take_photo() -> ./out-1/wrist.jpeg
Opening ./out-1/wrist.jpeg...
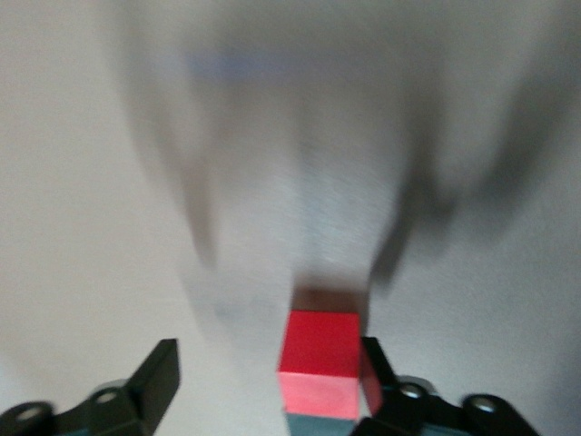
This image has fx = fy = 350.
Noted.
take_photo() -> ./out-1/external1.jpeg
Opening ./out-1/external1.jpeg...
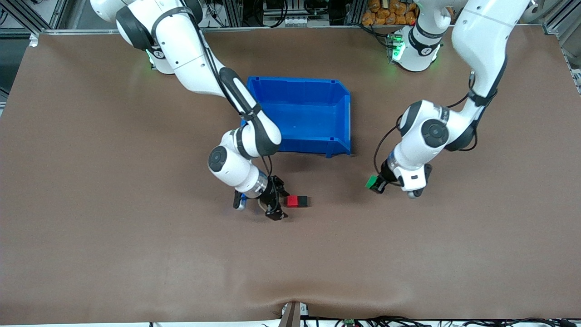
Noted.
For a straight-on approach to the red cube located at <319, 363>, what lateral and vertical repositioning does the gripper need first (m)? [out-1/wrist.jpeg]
right: 0.02 and down: 0.00
